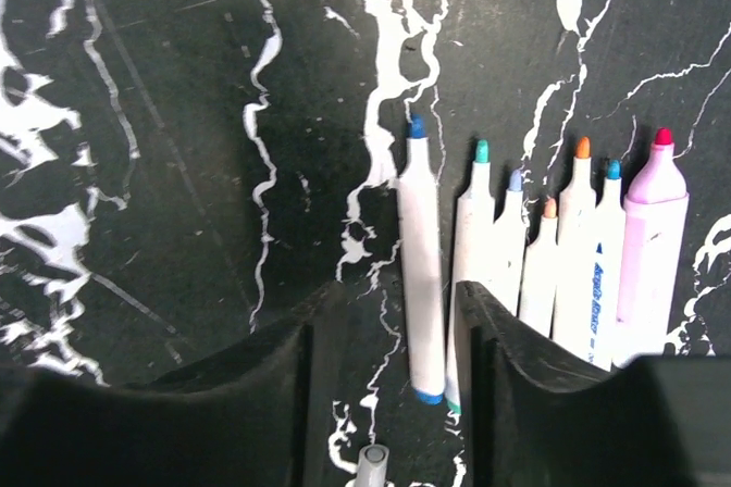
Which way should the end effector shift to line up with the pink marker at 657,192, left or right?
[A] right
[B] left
[A]
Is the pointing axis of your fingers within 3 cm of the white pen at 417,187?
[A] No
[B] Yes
[B]
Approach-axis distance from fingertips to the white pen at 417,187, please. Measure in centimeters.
3.0 cm
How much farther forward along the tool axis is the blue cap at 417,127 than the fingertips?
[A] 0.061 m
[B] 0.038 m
[B]
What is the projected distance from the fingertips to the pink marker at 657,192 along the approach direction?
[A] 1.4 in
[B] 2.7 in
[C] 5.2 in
[A]
